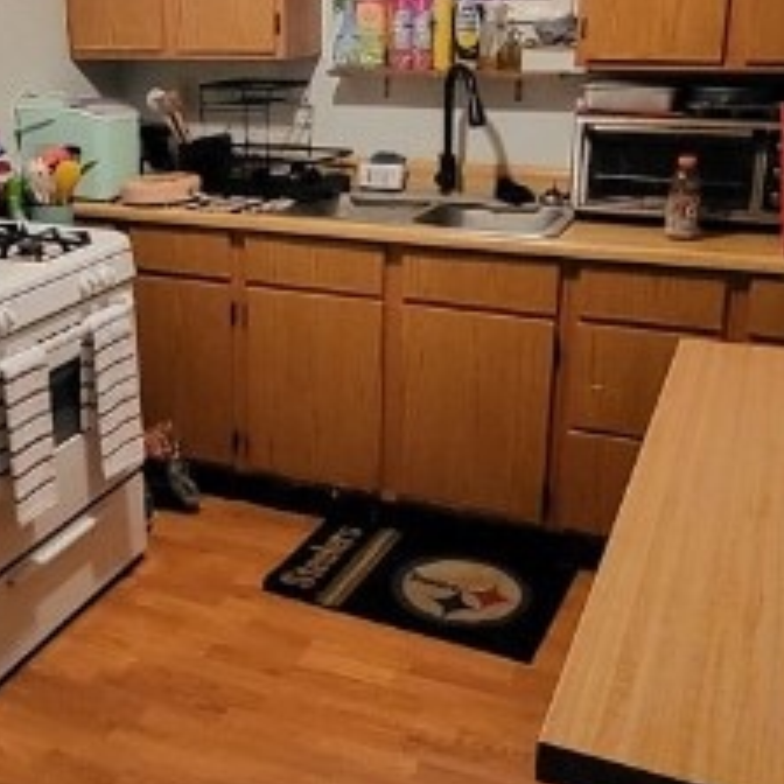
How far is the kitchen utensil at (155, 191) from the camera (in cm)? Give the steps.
Opposite edges: (120, 191), (200, 187)
Real size ≈ 25.0 cm
Size in pixels = √((200 − 120)² + (191 − 187)²) = 80 px
Focal length ≈ 1060 px
Distance from the camera = focal length × real size / size in pixels = 1060 × 25.0 / 80 = 331.2 cm
